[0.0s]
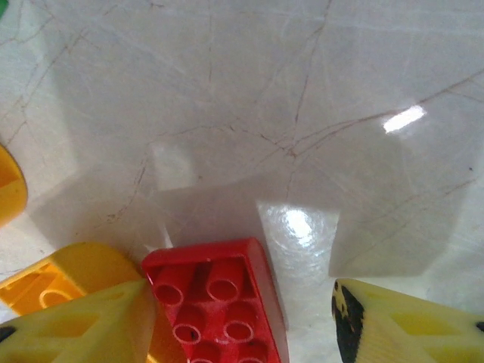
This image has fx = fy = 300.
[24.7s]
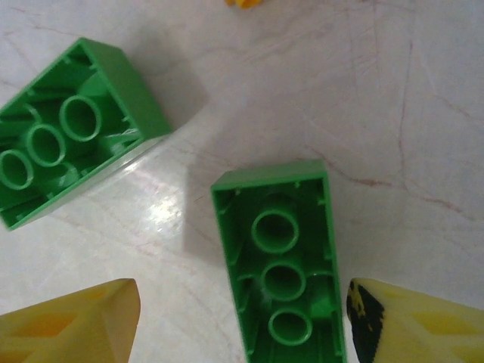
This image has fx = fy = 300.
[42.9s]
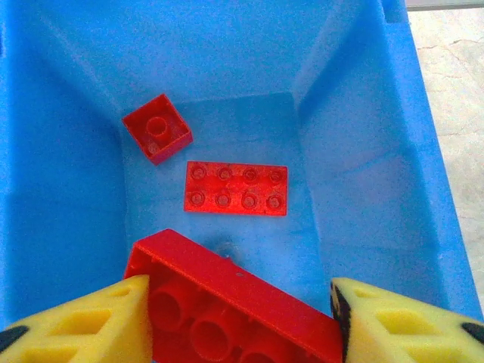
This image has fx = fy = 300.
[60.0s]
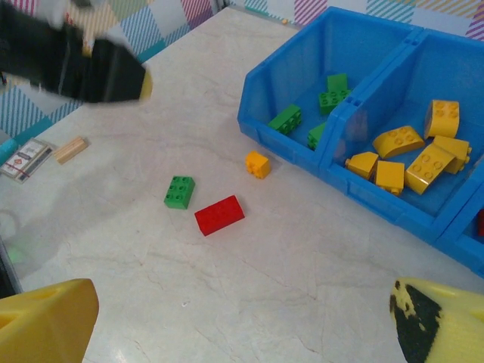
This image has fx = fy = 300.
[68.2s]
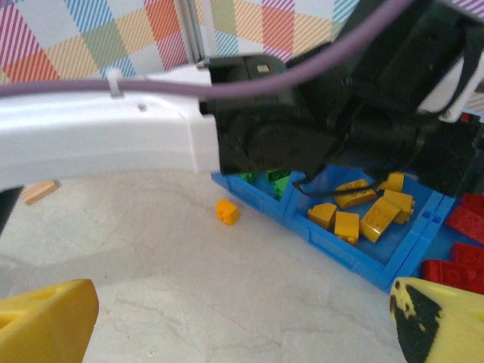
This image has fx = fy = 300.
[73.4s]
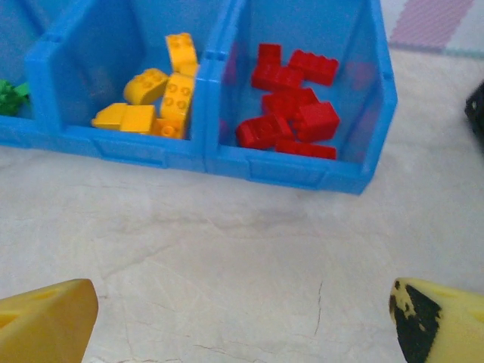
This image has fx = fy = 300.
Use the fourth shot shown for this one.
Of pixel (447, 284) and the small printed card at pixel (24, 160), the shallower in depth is pixel (447, 284).
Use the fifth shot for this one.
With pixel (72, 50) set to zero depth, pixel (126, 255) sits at -19.9 cm.
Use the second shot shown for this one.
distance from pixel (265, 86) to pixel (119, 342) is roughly 8.5 cm
